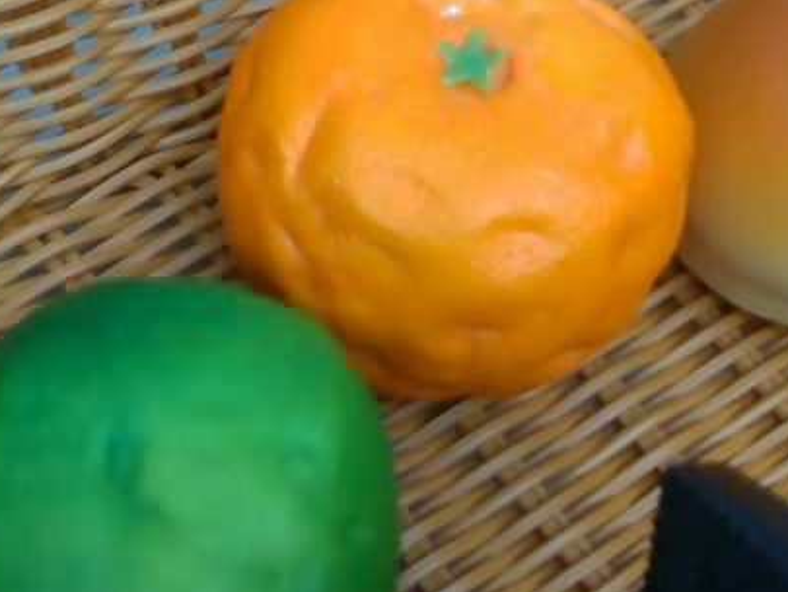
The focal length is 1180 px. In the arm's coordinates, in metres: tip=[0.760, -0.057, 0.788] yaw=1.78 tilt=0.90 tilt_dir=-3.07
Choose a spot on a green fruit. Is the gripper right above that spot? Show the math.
Green fruit: at (150, 495)
Spot straight below the gripper: (264, 510)
Gap right in the image ≈ -0.013 m
Gap up in the image ≈ -0.001 m
Image right, in the arm's axes = (cos(yaw), sin(yaw)) = (cos(1.78), sin(1.78)) = (-0.208, 0.978)
Image up, in the arm's axes = (-sin(yaw), cos(yaw)) = (-0.978, -0.208)
Move = gap right × image right + gap up × image up = -0.013 × (-0.208, 0.978) + (-0.001) × (-0.978, -0.208) = (0.004, -0.013) m
Target = tip + move = (0.760, -0.057) + (0.004, -0.013) = (0.764, -0.070) m
Length of the move = √(0.004² + (-0.013)²) = 0.014 m
Lined up (within 0.02 m)? 0.014 < 0.02, so yes
